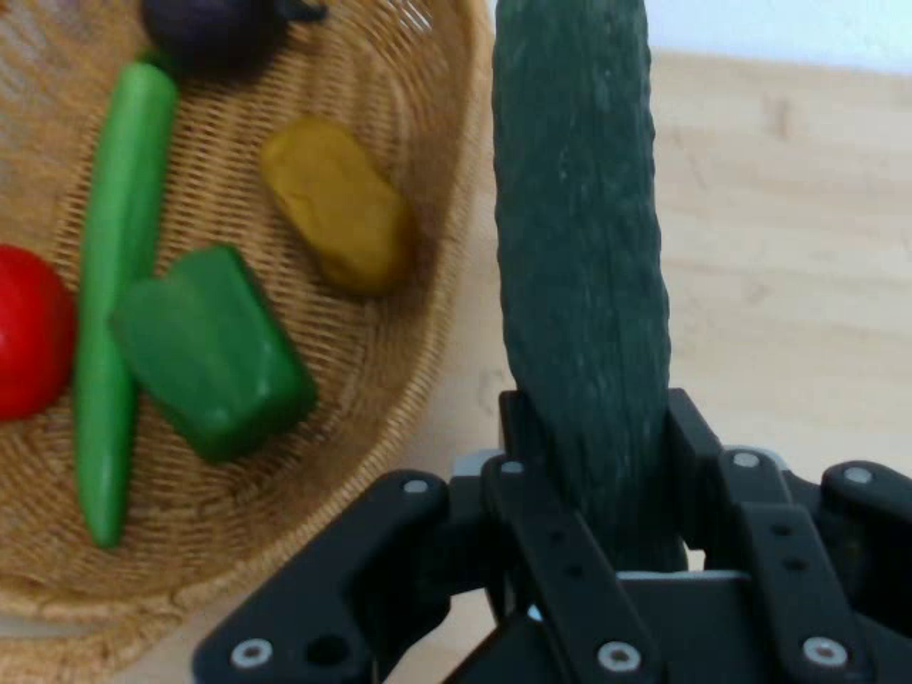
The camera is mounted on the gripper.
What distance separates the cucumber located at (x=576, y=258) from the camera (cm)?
The cucumber located at (x=576, y=258) sits about 17.5 centimeters away.

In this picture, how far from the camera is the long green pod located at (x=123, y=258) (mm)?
Roughly 403 millimeters from the viewpoint.

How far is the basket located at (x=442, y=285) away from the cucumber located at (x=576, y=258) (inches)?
Around 6.5 inches.

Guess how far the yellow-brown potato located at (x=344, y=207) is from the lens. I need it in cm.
The yellow-brown potato located at (x=344, y=207) sits about 36.7 centimeters away.

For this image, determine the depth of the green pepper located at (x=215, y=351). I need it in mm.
Roughly 346 millimeters from the viewpoint.

